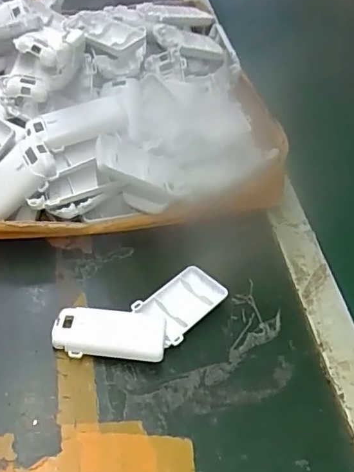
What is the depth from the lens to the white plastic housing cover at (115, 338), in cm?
42.9
